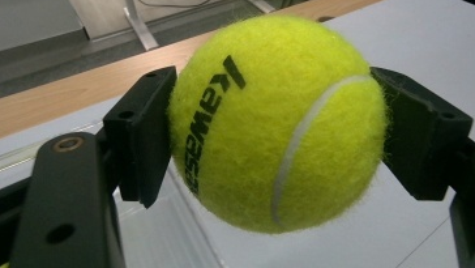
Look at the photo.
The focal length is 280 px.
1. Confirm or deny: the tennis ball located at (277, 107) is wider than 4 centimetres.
Yes.
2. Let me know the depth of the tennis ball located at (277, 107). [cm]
7.1
